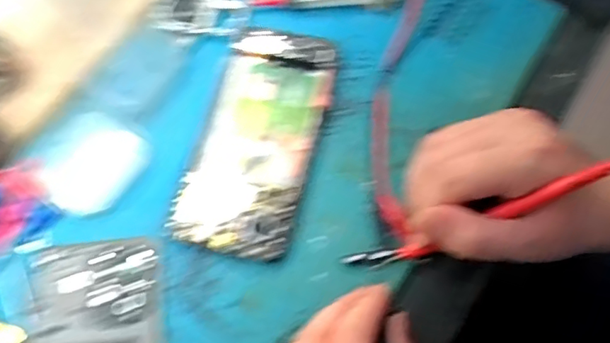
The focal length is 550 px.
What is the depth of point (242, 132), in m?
0.352
